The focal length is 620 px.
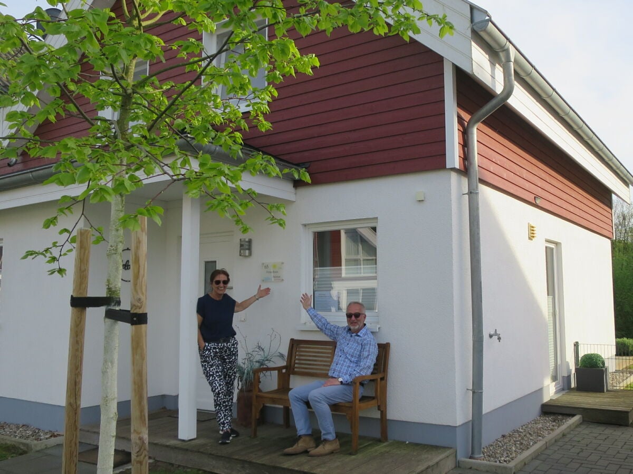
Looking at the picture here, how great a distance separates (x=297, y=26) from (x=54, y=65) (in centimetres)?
152

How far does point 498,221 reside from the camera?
23.0 ft

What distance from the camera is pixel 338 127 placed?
6863 mm

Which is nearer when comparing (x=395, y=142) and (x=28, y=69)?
(x=28, y=69)

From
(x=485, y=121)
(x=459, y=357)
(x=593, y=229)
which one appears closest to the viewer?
(x=459, y=357)

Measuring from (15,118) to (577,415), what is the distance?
7127 mm

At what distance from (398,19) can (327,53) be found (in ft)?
8.67

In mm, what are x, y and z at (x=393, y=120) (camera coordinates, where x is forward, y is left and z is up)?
(6473, -811, 1226)

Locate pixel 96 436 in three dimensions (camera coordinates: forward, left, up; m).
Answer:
(6.59, 2.35, -2.13)

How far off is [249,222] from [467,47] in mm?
3122

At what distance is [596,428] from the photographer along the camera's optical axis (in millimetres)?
7426

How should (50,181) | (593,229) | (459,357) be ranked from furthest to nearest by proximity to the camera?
(593,229) > (459,357) > (50,181)

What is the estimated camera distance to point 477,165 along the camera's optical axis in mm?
6477

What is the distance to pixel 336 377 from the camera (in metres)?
5.78

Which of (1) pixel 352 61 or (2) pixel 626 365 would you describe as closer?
(1) pixel 352 61

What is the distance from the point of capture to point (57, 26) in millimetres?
3334

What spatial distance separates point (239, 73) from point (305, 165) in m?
2.69

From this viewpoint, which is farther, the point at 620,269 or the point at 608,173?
the point at 620,269

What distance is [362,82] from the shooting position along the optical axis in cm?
679

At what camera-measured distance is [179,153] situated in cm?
397

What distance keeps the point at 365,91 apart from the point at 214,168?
355 centimetres

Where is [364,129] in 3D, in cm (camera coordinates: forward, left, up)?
(666, -52, 116)

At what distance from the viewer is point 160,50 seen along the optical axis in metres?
3.90
